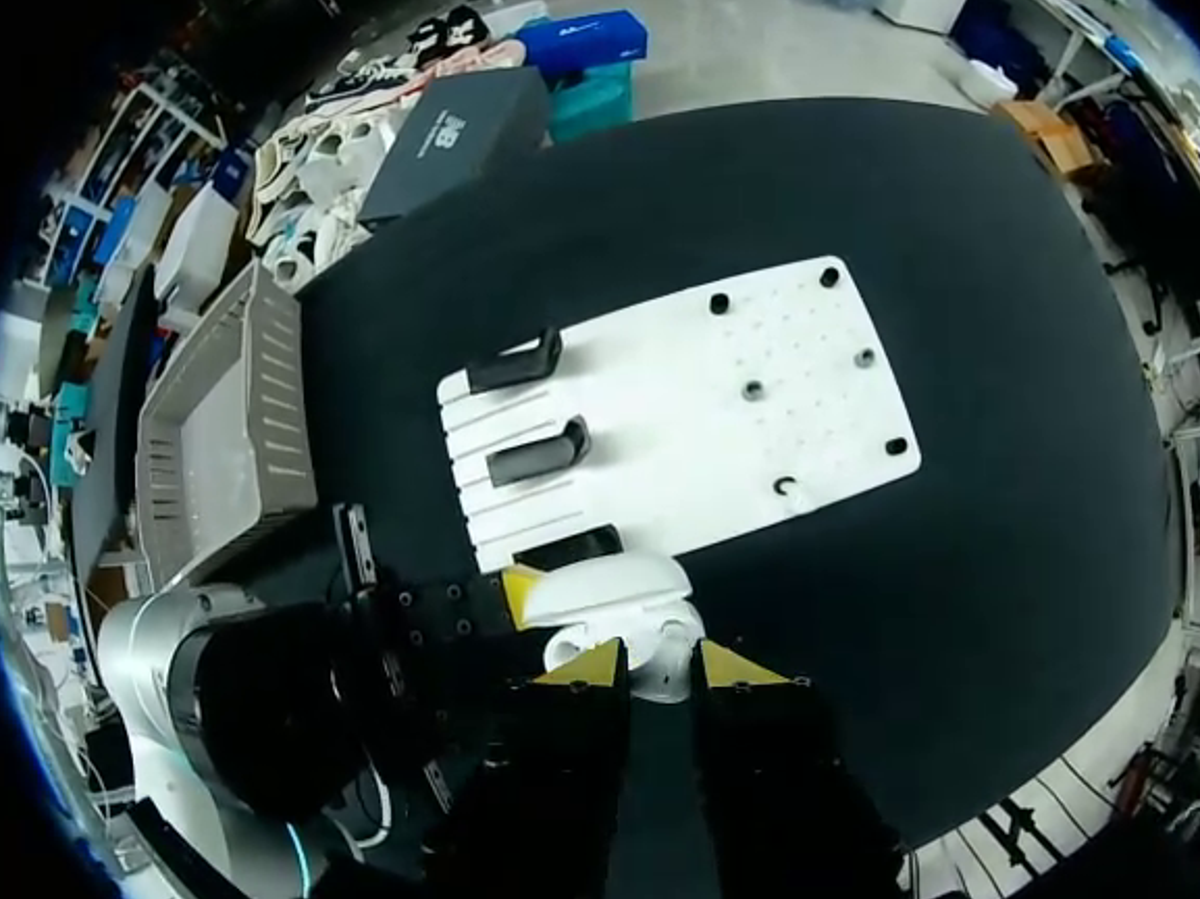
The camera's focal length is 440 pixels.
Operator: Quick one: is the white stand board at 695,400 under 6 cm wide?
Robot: no
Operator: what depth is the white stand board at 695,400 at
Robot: 265 mm.
